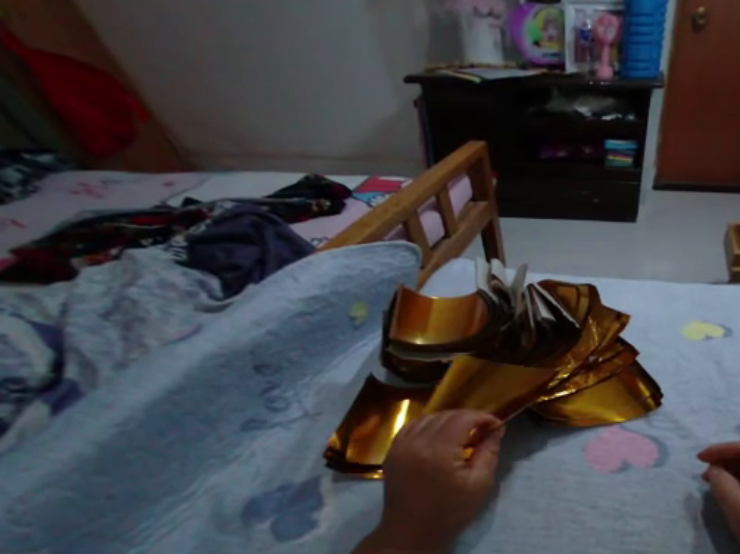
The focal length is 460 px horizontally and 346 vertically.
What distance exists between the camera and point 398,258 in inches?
30.29

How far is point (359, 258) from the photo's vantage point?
2.299 feet

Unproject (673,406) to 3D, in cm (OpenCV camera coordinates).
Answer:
(28.0, 16.8, 37.0)

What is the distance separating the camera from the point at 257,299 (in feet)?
1.957

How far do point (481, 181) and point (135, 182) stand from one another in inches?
39.44

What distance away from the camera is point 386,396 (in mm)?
457

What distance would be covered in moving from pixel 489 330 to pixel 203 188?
3.769 feet

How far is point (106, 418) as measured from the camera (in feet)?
1.478

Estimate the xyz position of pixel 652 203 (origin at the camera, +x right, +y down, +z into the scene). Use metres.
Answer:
(1.407, -0.568, 2.170)

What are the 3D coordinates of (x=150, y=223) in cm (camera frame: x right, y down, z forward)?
(-36.3, -11.9, 114.0)

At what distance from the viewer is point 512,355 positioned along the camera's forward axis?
0.464m

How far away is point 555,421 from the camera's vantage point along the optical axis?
1.310 feet

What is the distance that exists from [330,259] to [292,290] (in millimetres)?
82

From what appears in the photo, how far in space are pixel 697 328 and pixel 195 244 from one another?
0.651m

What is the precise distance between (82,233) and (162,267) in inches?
19.65

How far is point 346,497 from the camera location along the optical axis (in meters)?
0.406

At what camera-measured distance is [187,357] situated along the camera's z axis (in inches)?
20.10
